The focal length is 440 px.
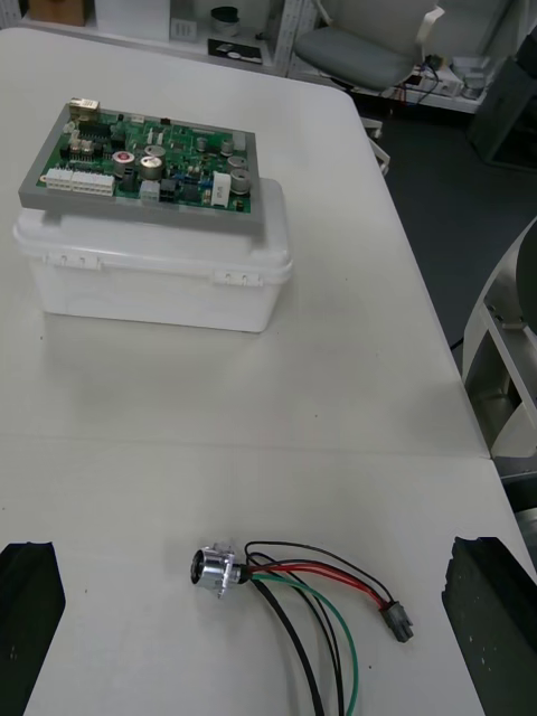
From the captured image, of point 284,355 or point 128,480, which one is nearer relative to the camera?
point 128,480

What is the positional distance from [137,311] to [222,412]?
0.136 metres

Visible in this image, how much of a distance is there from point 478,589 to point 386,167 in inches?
92.27

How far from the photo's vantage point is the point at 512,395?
0.450 m

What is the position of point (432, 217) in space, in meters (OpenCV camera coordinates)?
(0.784, -0.650, 2.043)

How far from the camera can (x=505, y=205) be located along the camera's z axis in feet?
7.411

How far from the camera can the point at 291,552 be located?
0.356 meters

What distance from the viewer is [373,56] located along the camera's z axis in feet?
6.086

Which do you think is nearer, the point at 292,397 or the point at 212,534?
the point at 212,534

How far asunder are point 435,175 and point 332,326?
7.169ft

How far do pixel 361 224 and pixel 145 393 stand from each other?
44.1cm

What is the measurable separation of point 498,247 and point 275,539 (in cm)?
205.3

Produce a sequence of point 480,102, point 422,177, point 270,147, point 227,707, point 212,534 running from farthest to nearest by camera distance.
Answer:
point 480,102 → point 422,177 → point 270,147 → point 212,534 → point 227,707

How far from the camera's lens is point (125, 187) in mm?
356

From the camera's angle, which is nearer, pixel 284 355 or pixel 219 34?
pixel 284 355

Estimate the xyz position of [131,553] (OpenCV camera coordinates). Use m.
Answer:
(-0.101, 0.150, 0.332)

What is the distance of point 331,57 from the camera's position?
1827 mm

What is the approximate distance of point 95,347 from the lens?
0.441 meters

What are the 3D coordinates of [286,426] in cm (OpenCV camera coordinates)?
(2.2, 6.9, 42.8)

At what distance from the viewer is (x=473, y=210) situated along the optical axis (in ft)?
7.089

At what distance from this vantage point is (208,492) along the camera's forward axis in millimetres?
373

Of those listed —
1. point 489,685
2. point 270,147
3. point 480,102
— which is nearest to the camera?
point 489,685

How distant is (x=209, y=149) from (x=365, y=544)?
39.0 cm
